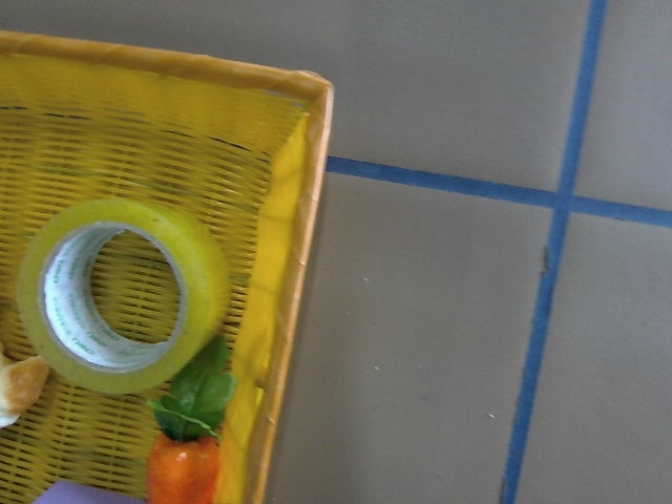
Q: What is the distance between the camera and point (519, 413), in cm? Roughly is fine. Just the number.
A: 31
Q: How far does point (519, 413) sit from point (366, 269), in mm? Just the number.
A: 133
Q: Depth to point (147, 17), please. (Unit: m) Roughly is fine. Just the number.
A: 0.32
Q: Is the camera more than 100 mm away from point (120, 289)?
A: Yes
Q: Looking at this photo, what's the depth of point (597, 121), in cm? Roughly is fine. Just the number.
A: 30
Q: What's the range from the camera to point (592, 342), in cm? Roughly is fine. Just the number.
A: 31
